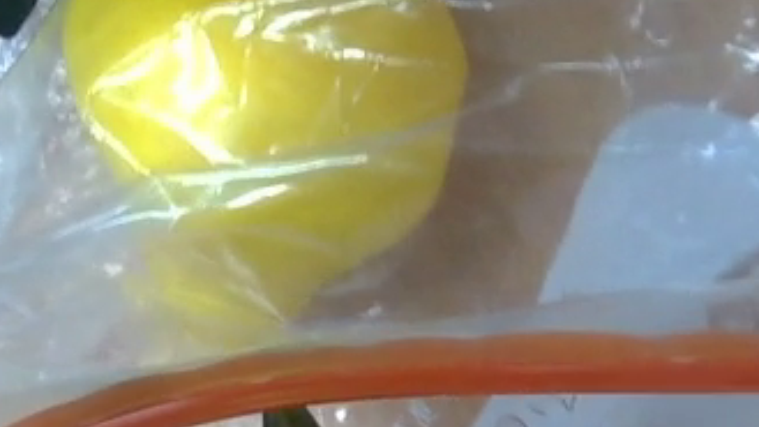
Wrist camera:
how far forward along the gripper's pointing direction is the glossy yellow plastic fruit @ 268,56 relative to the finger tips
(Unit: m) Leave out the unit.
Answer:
0.037
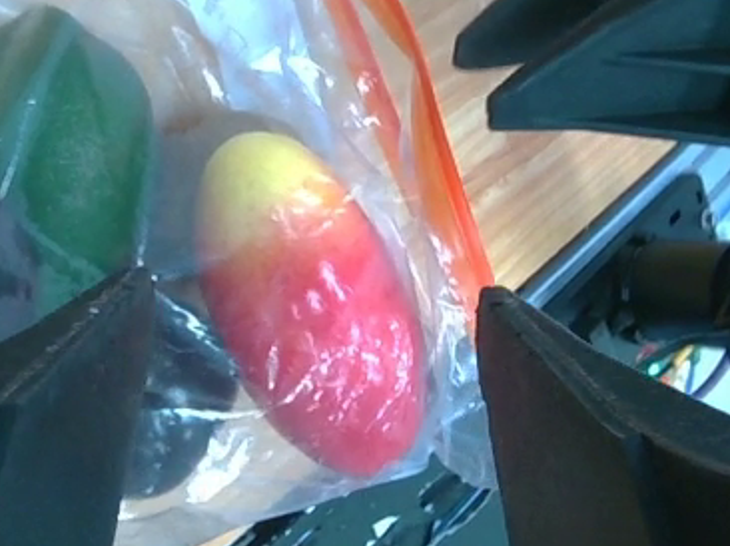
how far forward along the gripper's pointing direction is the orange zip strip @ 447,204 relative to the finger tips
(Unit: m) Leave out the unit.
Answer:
0.165
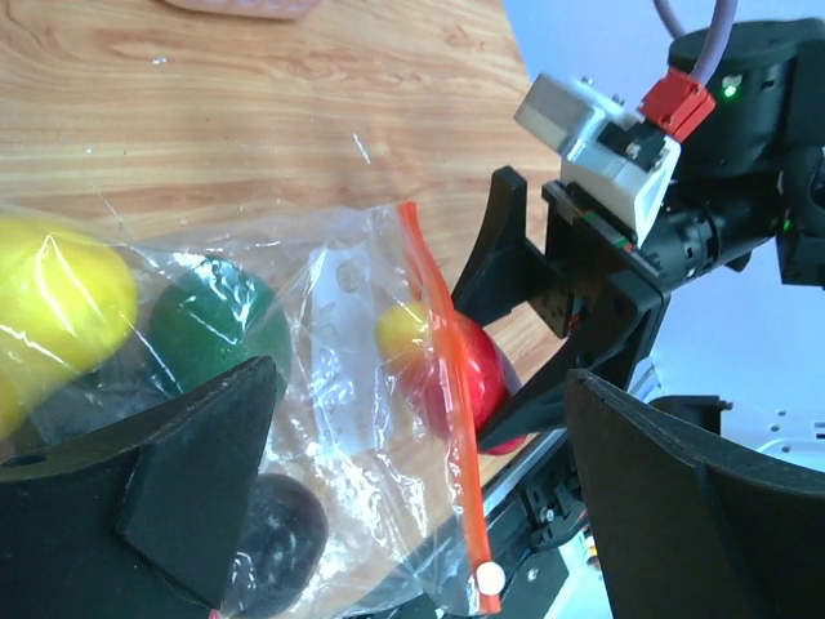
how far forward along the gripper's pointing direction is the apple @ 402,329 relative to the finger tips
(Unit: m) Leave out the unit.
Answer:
0.086
